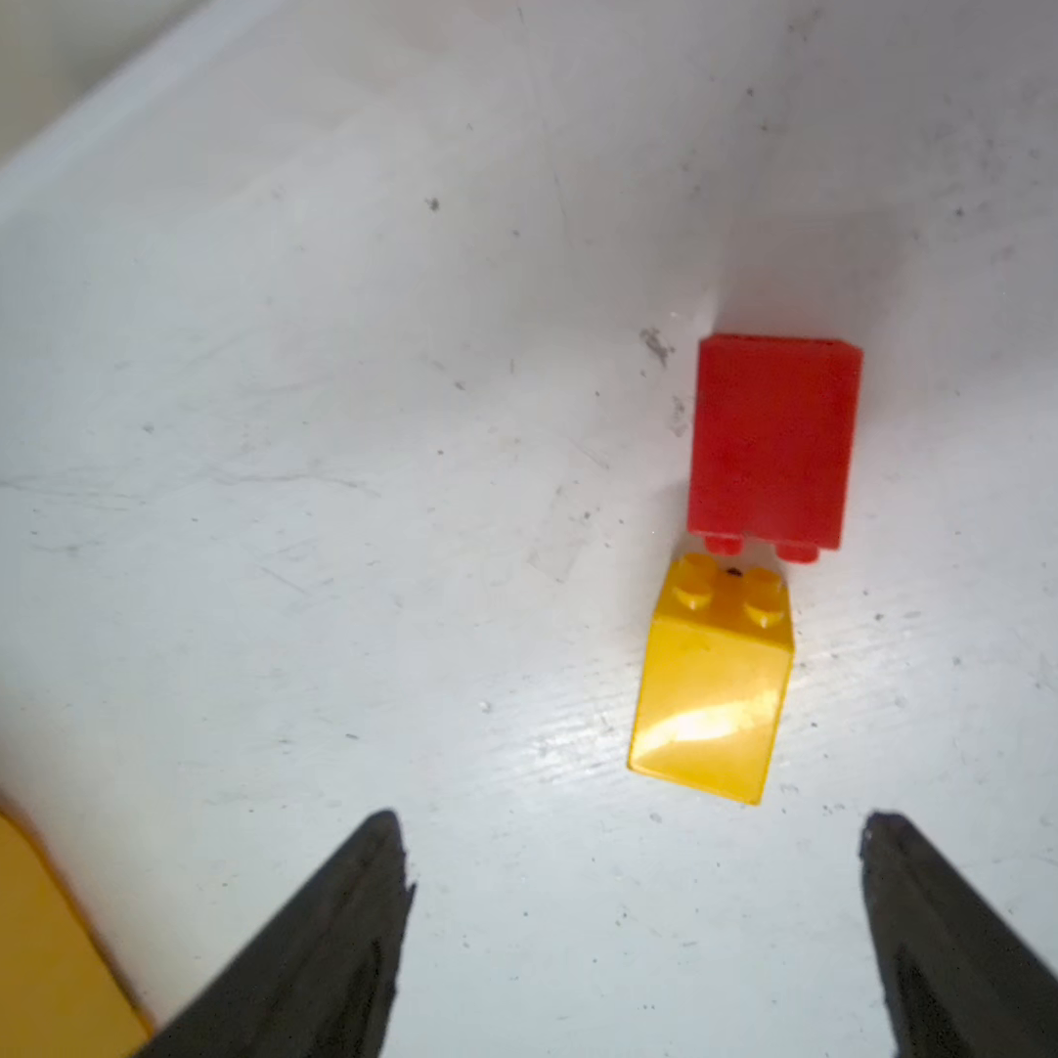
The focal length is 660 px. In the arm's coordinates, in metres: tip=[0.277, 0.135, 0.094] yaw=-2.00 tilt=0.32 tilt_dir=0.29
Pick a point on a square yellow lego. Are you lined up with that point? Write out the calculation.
Square yellow lego: pixel (716, 674)
Going straight down, the gripper lands at: (669, 657)
Offset right in the picture ≈ 0.010 m
Offset up in the picture ≈ -0.003 m
Picture right, in the arm's axes = (cos(yaw), sin(yaw)) = (cos(-2.00), sin(-2.00)) = (-0.416, -0.909)
Picture up, in the arm's axes = (-sin(yaw), cos(yaw)) = (0.909, -0.416)
Move = offset right × picture right + offset up × picture up = 0.010 × (-0.416, -0.909) + (-0.003) × (0.909, -0.416) = (-0.007, -0.008) m
Target = tip + move = (0.277, 0.135) + (-0.007, -0.008) = (0.270, 0.127) m
Length of the move = √((-0.007)² + (-0.008)²) = 0.011 m
Lined up (within 0.02 m)? 0.011 < 0.02, so yes
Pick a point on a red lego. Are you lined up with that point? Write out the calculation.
Red lego: pixel (774, 405)
Going straight down, the gripper lands at: (669, 657)
Offset right in the picture ≈ 0.020 m
Offset up in the picture ≈ 0.053 m
Picture right, in the arm's axes = (cos(yaw), sin(yaw)) = (cos(-2.00), sin(-2.00)) = (-0.416, -0.909)
Picture up, in the arm's axes = (-sin(yaw), cos(yaw)) = (0.909, -0.416)
Move = offset right × picture right + offset up × picture up = 0.020 × (-0.416, -0.909) + 0.053 × (0.909, -0.416) = (0.040, -0.040) m
Target = tip + move = (0.277, 0.135) + (0.040, -0.040) = (0.317, 0.095) m
Length of the move = √(0.040² + (-0.040)²) = 0.057 m
Lined up (within 0.02 m)? 0.057 ≥ 0.02, so no
